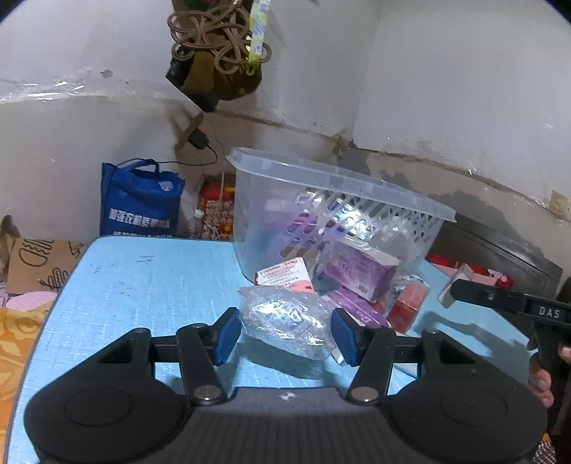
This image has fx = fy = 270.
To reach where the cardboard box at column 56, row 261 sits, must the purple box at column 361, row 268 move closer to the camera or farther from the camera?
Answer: farther
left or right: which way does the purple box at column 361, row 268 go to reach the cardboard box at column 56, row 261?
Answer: left
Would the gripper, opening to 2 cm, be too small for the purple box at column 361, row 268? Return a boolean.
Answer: True
